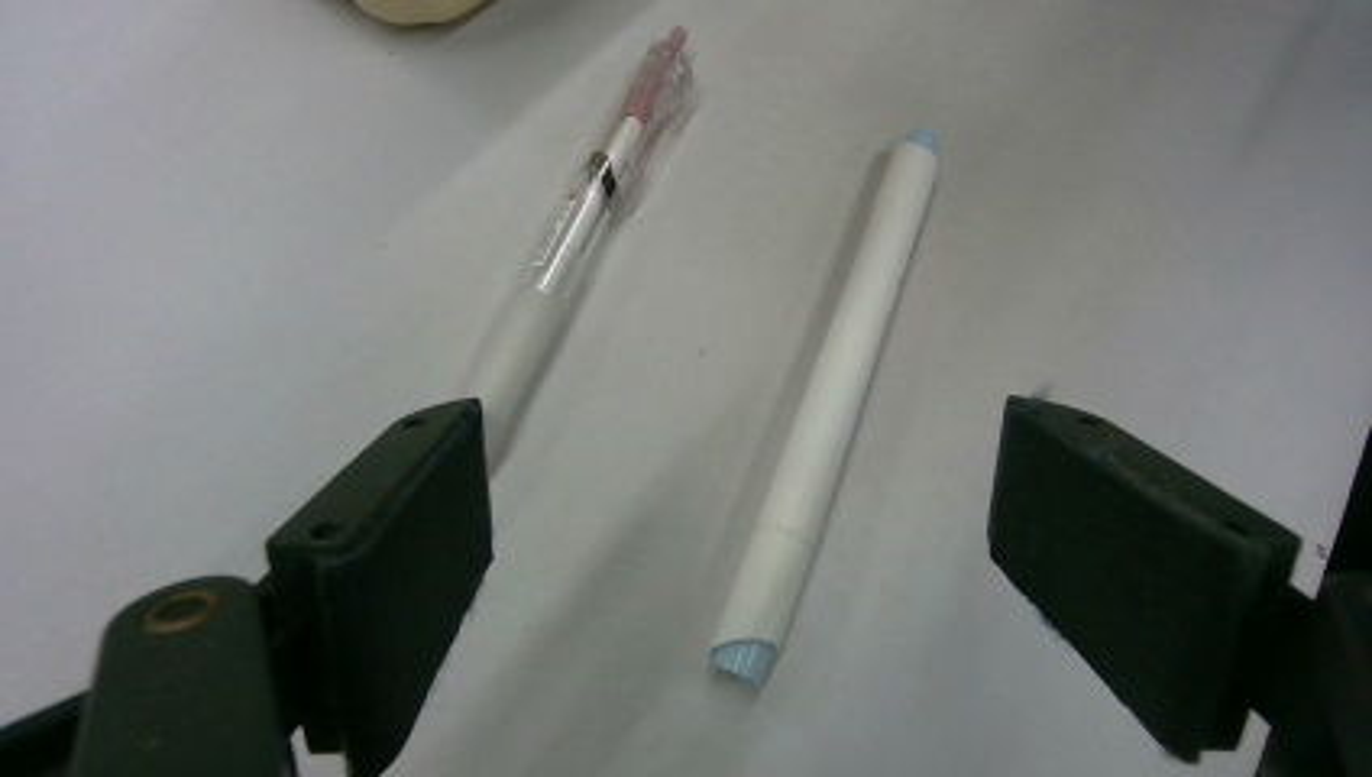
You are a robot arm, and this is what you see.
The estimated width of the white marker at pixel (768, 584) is 1.3 cm.
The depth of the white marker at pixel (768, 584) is 13.9 cm.
